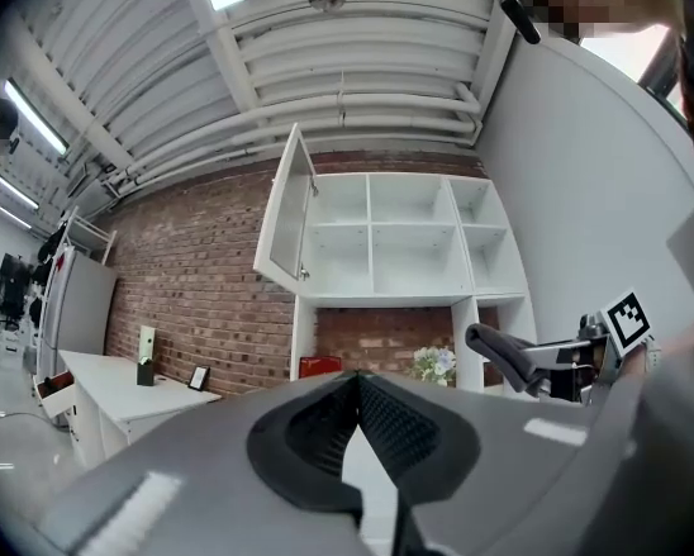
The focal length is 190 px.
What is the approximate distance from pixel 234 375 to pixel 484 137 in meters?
2.579

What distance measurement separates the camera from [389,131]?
1.271 meters

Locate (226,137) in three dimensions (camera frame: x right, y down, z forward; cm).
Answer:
(-107.1, -122.0, 130.3)

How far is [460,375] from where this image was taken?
0.735 metres

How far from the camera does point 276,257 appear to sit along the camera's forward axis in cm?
55.1

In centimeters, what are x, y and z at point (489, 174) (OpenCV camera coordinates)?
(119.3, -89.0, 125.5)

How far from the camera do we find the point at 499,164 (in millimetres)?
1104

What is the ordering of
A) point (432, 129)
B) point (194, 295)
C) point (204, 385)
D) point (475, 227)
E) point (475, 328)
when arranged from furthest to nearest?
point (432, 129)
point (194, 295)
point (204, 385)
point (475, 227)
point (475, 328)

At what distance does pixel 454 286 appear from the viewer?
2.678ft

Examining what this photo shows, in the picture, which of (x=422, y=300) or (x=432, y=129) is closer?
(x=422, y=300)

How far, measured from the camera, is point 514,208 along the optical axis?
1027mm

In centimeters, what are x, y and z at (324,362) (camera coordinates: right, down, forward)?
(-9.2, 34.2, 73.3)

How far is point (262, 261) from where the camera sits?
1.557ft

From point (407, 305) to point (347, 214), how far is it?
61.9 centimetres

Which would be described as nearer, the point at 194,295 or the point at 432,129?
the point at 194,295

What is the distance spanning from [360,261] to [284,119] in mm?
1313

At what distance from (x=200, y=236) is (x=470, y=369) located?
1882 millimetres

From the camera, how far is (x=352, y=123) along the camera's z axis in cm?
117.9

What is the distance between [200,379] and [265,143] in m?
1.771

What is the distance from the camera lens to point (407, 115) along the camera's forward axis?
118.2cm

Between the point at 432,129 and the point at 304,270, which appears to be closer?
the point at 304,270

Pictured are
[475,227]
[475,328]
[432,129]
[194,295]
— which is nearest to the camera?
[475,328]

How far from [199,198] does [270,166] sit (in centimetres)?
71.5
